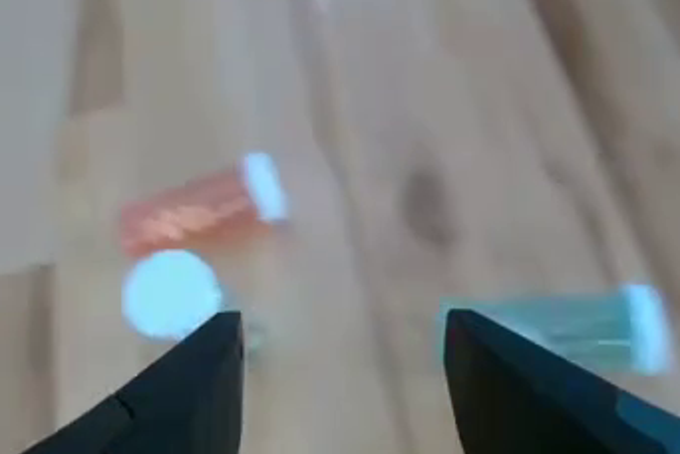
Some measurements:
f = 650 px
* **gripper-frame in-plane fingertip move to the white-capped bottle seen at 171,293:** left 5 cm, down 3 cm
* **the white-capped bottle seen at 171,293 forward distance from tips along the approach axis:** 7 cm
